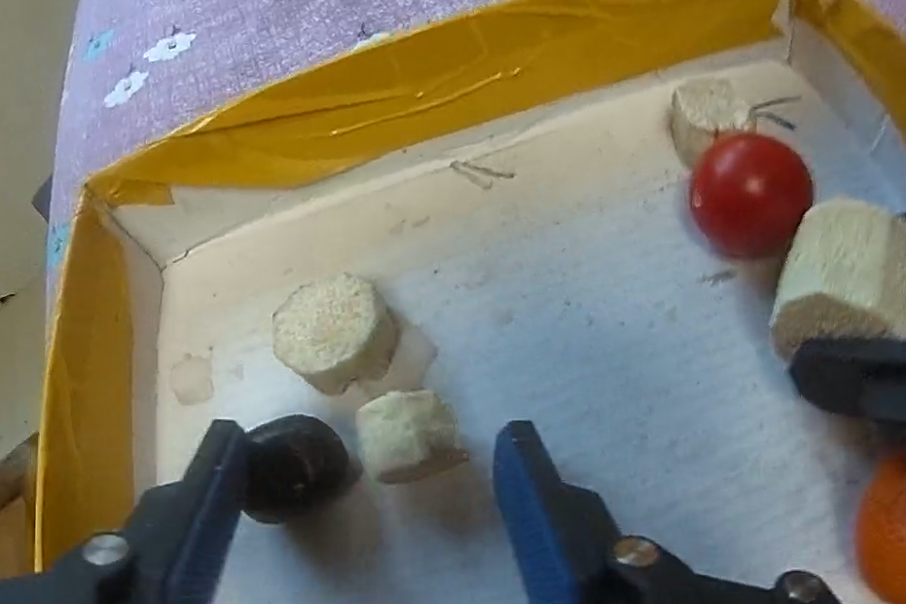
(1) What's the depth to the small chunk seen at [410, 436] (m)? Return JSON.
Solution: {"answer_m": 0.115}
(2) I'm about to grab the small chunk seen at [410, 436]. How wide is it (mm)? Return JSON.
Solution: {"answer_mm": 21}
